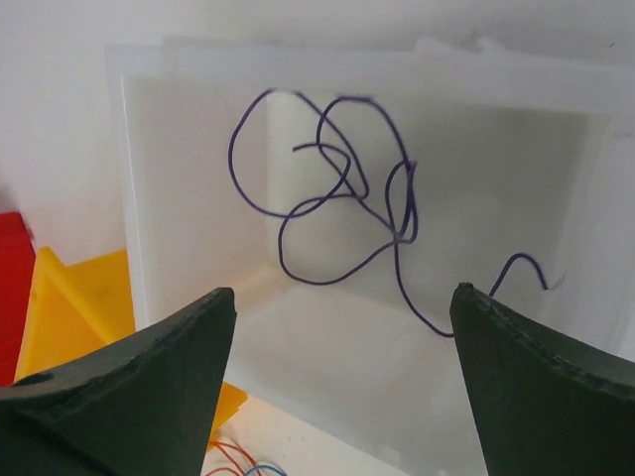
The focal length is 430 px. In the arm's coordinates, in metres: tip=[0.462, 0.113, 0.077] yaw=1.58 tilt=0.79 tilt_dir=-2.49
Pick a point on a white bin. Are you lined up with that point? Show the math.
White bin: at (546, 139)
Spot straight below the gripper: (412, 248)
Error right in the image ≈ 0.052 m
Error up in the image ≈ 0.051 m
Image right, in the arm's axes = (cos(yaw), sin(yaw)) = (cos(1.58), sin(1.58)) = (-0.009, 1.000)
Image up, in the arm's axes = (-sin(yaw), cos(yaw)) = (-1.000, -0.009)
Move = error right × image right + error up × image up = 0.052 × (-0.009, 1.000) + 0.051 × (-1.000, -0.009) = (-0.051, 0.052) m
Goal = tip + move = (0.462, 0.113) + (-0.051, 0.052) = (0.411, 0.165) m
Length of the move = √((-0.051)² + 0.052²) = 0.073 m
Lined up (within 0.02 m)? 0.073 ≥ 0.02, so no
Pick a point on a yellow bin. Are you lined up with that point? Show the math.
Yellow bin: at (93, 299)
Spot straight below the gripper: (412, 248)
Error right in the image ≈ -0.139 m
Error up in the image ≈ -0.028 m
Image right, in the arm's axes = (cos(yaw), sin(yaw)) = (cos(1.58), sin(1.58)) = (-0.009, 1.000)
Image up, in the arm's axes = (-sin(yaw), cos(yaw)) = (-1.000, -0.009)
Move = error right × image right + error up × image up = -0.139 × (-0.009, 1.000) + (-0.028) × (-1.000, -0.009) = (0.029, -0.139) m
Goal = tip + move = (0.462, 0.113) + (0.029, -0.139) = (0.491, -0.026) m
Length of the move = √(0.029² + (-0.139)²) = 0.142 m
Lined up (within 0.02 m)? 0.142 ≥ 0.02, so no
